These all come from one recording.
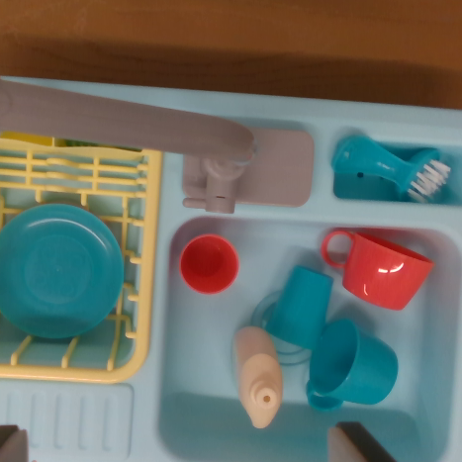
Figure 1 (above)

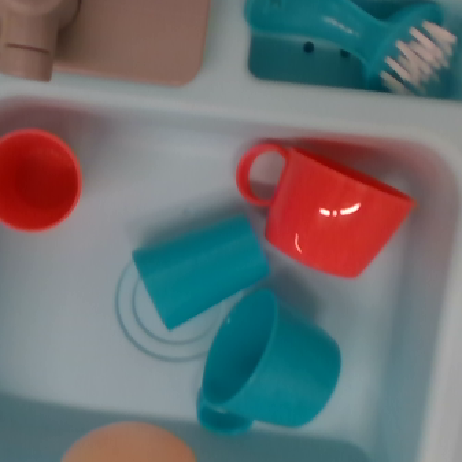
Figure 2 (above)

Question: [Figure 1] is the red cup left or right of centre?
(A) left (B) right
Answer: (B)

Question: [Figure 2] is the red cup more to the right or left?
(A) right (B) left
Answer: (A)

